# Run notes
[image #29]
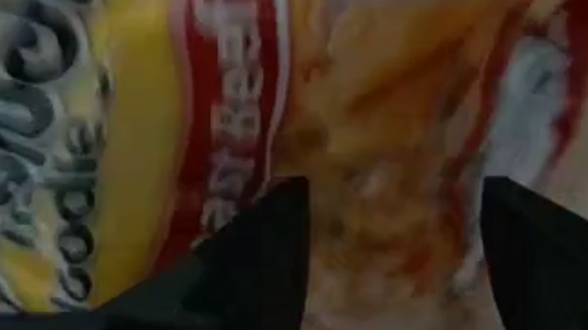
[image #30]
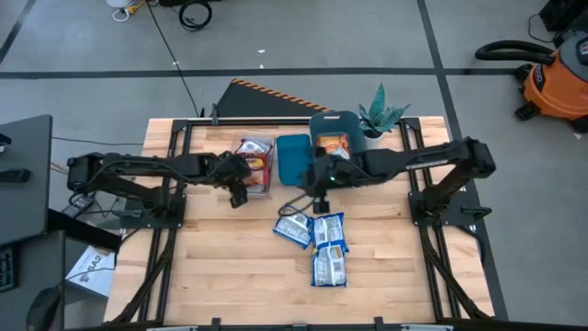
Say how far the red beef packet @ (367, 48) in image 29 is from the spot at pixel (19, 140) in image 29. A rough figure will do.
6 cm.

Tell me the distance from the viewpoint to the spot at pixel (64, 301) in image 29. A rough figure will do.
11 cm.

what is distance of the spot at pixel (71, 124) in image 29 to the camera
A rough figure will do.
10 cm.

